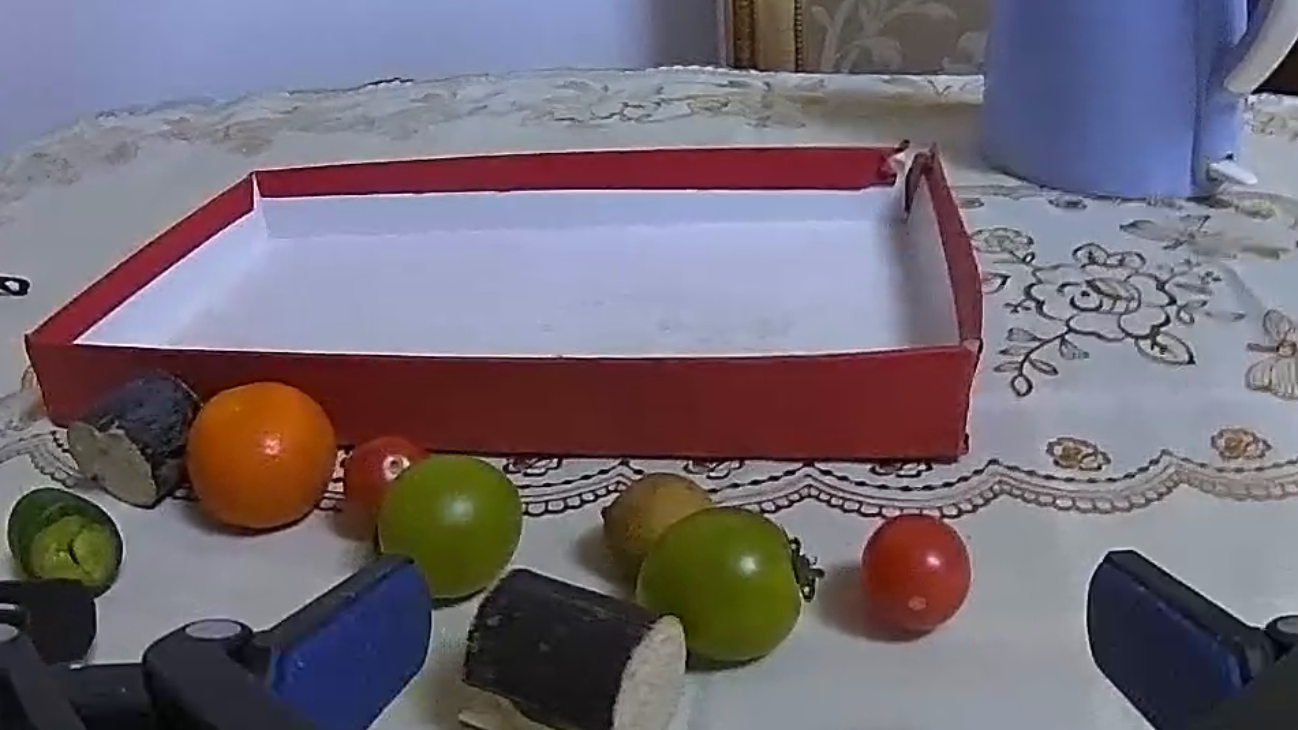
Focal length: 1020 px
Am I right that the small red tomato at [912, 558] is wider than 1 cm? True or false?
True
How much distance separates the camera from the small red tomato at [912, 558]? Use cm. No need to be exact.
Around 21 cm
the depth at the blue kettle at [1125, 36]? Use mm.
Around 461 mm
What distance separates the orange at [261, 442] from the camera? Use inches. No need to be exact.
Around 10 in
